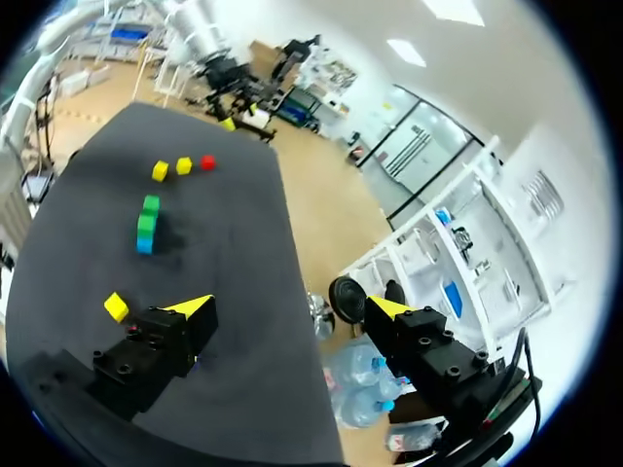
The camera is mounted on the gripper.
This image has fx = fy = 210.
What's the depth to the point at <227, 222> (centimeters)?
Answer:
48.3
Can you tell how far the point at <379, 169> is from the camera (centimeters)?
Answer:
393.4
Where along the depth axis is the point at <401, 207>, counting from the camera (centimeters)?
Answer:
334.4
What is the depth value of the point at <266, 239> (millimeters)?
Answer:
523
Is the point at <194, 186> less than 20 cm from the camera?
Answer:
nope
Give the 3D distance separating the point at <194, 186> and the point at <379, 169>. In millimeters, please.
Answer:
4120
